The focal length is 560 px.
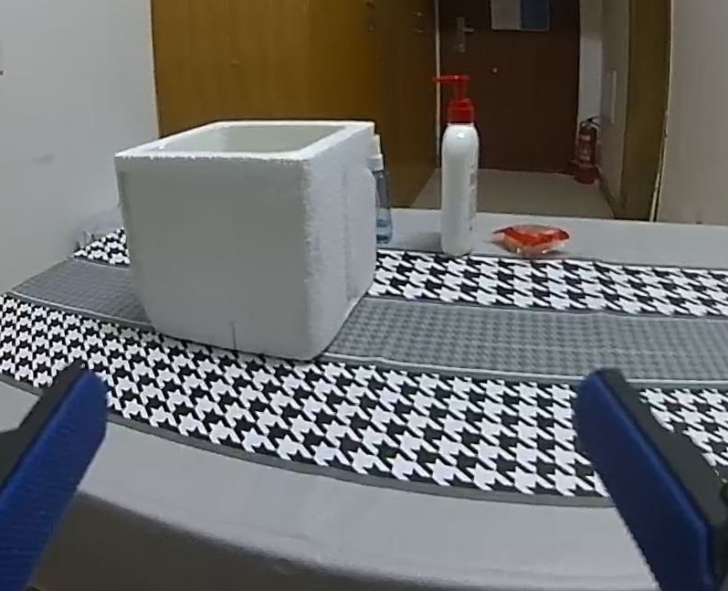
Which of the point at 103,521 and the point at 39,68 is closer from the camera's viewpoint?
the point at 103,521

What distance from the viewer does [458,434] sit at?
1.172ft

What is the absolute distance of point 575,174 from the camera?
3.760 meters

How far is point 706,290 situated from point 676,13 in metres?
1.814

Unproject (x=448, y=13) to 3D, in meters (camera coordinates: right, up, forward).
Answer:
(0.637, 2.014, 3.644)

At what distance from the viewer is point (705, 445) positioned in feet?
1.039

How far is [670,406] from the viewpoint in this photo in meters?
0.359

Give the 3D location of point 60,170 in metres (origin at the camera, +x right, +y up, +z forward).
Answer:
(-0.859, 0.330, 1.389)

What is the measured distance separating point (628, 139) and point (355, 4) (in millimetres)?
1708

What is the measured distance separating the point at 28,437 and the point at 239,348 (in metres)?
0.370

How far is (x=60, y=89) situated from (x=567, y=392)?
1.506m

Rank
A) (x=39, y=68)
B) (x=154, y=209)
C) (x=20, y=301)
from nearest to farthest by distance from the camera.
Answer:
(x=154, y=209)
(x=20, y=301)
(x=39, y=68)

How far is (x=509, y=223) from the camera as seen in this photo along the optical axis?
0.726 metres

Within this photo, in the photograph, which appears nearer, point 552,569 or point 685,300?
point 552,569

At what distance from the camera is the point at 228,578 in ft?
0.934

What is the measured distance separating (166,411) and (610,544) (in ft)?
0.986

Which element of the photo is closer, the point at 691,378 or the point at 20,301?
the point at 691,378

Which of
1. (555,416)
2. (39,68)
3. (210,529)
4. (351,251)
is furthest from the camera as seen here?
(39,68)

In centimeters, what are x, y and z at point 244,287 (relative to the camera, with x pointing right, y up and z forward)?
(-9.1, 0.5, 42.2)

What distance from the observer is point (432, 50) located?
12.170ft

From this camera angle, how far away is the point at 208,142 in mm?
519

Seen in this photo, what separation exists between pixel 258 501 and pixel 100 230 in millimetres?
1377

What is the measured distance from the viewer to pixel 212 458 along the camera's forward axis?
1.110 ft
